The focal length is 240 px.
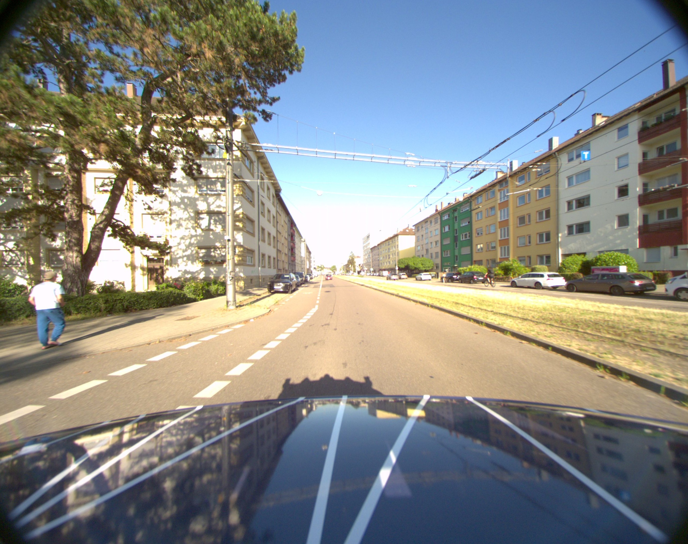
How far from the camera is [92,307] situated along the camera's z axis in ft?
29.2

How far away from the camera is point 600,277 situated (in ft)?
53.8

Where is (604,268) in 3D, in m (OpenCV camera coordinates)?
(21.23, -0.50, 19.76)

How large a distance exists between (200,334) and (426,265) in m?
56.8

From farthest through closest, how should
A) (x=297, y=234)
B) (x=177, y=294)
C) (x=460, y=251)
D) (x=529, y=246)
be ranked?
(x=297, y=234) > (x=460, y=251) > (x=529, y=246) > (x=177, y=294)

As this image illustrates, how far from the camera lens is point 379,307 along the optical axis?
33.6 ft

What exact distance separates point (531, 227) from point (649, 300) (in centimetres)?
2372

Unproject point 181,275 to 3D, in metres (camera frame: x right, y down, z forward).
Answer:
(-14.35, 0.05, 21.13)

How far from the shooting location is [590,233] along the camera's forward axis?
2519 centimetres

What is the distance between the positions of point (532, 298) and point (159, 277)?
2717 cm

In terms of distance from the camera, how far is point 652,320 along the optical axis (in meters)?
6.25

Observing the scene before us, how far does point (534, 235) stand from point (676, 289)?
21600 millimetres

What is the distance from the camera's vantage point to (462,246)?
159 ft

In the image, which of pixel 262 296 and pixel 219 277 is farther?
pixel 219 277

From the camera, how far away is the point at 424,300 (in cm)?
1114

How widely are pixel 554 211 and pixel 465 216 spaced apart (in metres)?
18.5

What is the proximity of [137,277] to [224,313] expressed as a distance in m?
17.1

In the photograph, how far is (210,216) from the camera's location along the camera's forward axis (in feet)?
70.3

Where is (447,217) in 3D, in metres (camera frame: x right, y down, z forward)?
(22.84, -12.63, 53.99)

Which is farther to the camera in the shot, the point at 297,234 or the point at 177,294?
the point at 297,234

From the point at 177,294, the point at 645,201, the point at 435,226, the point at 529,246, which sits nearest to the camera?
the point at 177,294

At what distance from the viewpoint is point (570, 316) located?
679 cm

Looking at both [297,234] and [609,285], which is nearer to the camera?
[609,285]
